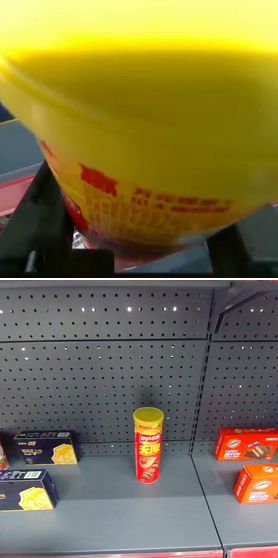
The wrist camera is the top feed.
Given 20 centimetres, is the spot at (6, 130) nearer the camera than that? No.
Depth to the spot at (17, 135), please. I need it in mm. About 328 millimetres.
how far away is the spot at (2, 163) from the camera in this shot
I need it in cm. About 29.3 centimetres.
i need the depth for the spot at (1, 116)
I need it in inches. About 12.9 inches.
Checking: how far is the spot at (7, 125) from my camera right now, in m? About 0.339 metres.
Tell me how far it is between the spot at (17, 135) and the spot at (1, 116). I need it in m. About 0.034 metres.
